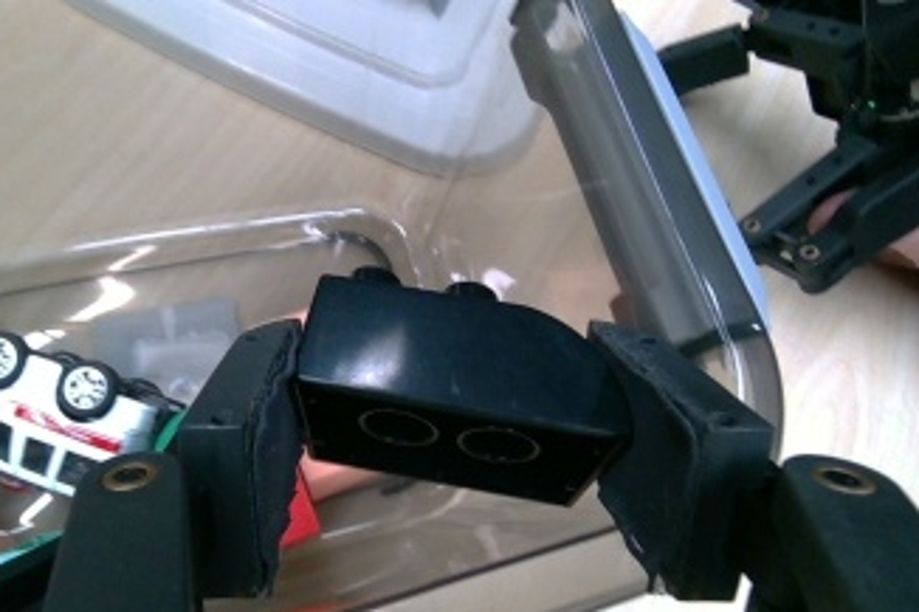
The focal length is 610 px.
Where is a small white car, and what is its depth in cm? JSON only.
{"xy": [57, 415], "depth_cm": 17.1}
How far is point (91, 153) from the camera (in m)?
0.25
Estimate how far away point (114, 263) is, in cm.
23.4
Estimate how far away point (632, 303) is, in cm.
13.1
